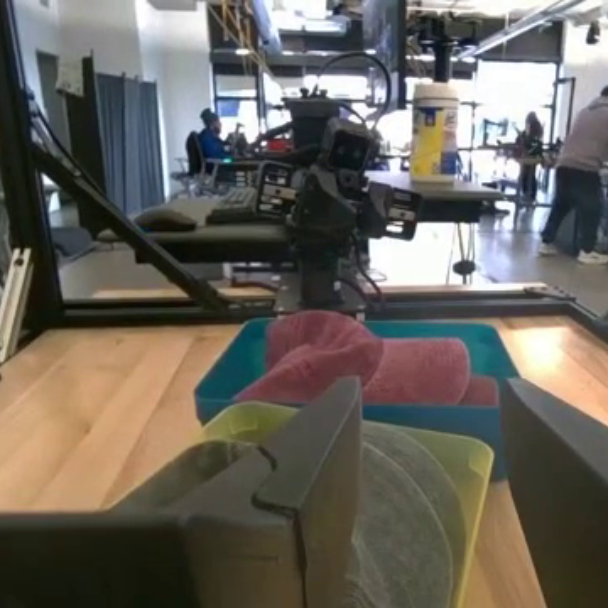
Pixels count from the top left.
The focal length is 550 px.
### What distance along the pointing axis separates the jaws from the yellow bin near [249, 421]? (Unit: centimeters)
Still 22.8 centimeters.

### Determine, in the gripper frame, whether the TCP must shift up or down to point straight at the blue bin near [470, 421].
Move down.

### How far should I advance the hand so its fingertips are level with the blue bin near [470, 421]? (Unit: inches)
Approximately 9.7 inches.

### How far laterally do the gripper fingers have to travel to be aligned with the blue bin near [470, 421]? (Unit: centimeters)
It comes to 5.0 centimeters to the right.

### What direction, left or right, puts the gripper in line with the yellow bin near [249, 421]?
Left, I think.

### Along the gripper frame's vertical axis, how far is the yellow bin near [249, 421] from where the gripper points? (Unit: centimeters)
The gripper should go 15.0 centimeters down.

